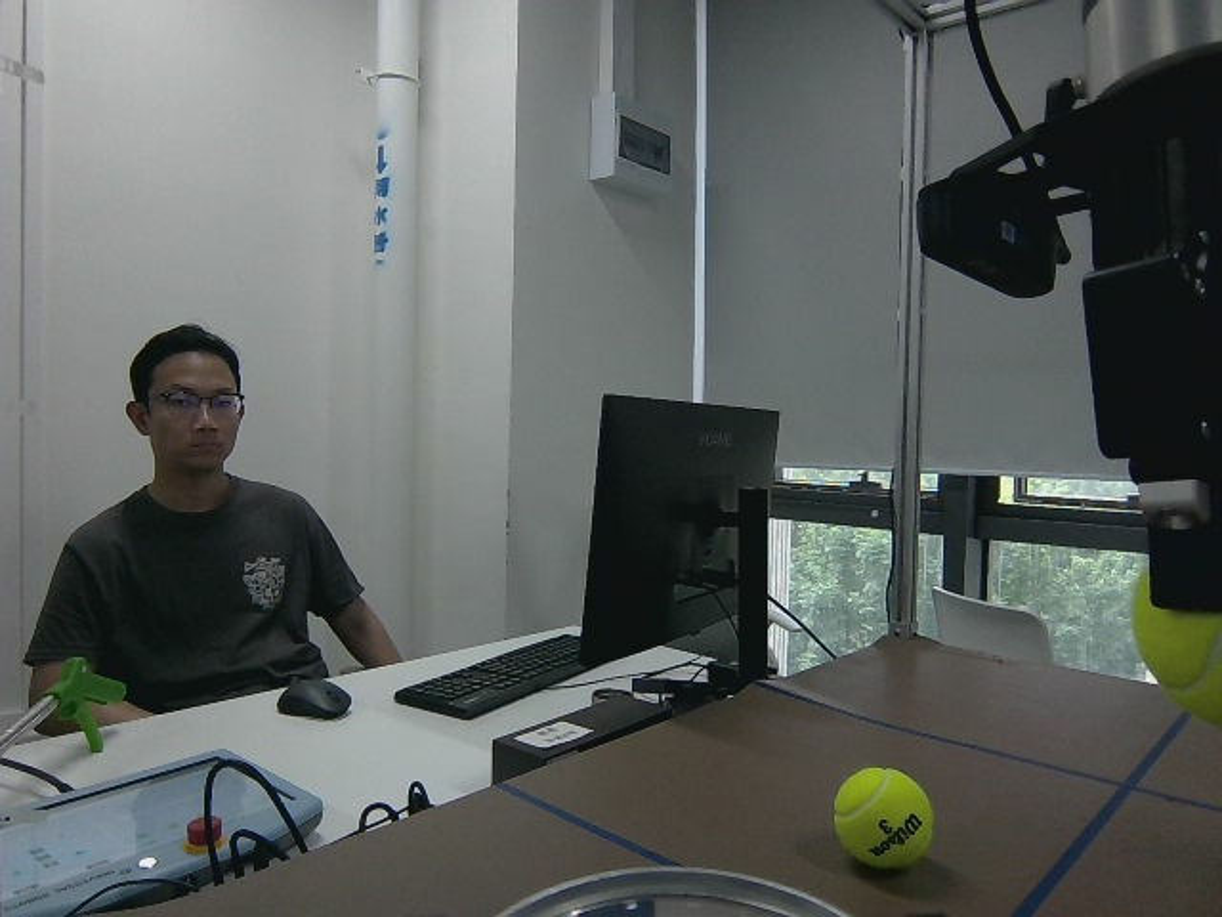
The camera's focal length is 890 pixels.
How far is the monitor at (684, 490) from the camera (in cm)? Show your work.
Actual span ≈ 31.5 cm
Edges: (671, 642), (692, 404)
Span in the image = √((692 - 671)² + (642 - 404)²) = 239 px
Distance = focal length · actual span / span in the image = 890 · 31.5 / 239 = 117.3 cm
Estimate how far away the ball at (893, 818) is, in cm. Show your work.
Actual span ≈ 6.6 cm
Edges: (835, 818), (932, 818)
Span in the image = 932 - 835 = 97 px
Distance = focal length · actual span / span in the image = 890 · 6.6 / 97 = 60.6 cm
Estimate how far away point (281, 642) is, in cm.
165.1
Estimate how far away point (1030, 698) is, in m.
1.038
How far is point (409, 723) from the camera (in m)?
1.196
